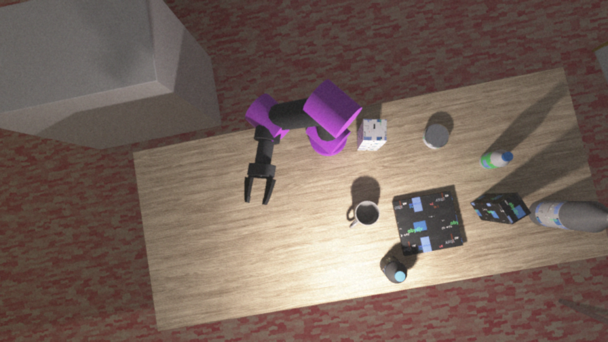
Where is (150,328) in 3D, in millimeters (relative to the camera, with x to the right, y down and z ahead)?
(-945, 966, 2090)

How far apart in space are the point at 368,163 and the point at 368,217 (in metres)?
0.193

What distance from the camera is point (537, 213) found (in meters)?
1.129

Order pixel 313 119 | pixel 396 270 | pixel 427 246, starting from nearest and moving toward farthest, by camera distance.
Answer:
1. pixel 313 119
2. pixel 396 270
3. pixel 427 246

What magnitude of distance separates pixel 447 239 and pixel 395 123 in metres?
0.444

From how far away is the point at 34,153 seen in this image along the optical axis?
2.231m

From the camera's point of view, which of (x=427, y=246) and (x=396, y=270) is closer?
(x=396, y=270)

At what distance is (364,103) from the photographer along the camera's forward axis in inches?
82.98

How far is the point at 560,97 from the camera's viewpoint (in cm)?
120.5

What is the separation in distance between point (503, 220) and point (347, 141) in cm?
55.9

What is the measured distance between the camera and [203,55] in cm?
204.8

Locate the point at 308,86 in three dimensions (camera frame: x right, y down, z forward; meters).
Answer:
(0.028, -0.532, 2.140)

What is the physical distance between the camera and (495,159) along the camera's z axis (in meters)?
1.099

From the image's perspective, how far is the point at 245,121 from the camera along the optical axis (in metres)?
2.151

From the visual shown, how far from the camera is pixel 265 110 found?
38.89 inches

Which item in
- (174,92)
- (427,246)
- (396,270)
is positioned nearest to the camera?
(396,270)

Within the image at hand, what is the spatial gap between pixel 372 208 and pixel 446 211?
9.79 inches

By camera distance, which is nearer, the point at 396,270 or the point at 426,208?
the point at 396,270

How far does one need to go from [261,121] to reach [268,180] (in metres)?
0.176

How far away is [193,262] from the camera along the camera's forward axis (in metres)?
1.248

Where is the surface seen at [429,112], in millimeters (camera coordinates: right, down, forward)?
(454, -213, 1233)

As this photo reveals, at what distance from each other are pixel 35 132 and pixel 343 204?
5.079ft

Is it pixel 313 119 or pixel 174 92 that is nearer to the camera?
pixel 313 119
